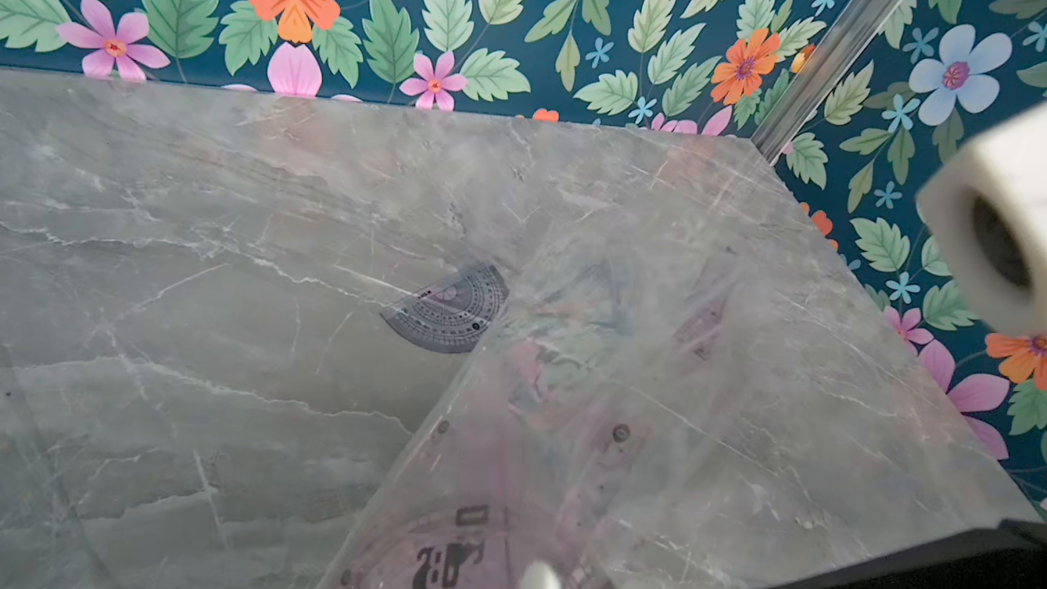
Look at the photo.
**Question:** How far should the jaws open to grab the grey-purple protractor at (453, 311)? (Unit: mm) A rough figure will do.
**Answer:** 54

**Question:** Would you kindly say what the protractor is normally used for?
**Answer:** It is normally used for measuring and drawing angles.

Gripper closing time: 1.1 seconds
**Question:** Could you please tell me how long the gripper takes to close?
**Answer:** The gripper takes 1.1 seconds to close.

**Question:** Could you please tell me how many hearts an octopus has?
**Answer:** An octopus has three hearts.

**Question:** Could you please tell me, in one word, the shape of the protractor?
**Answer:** Semicircle

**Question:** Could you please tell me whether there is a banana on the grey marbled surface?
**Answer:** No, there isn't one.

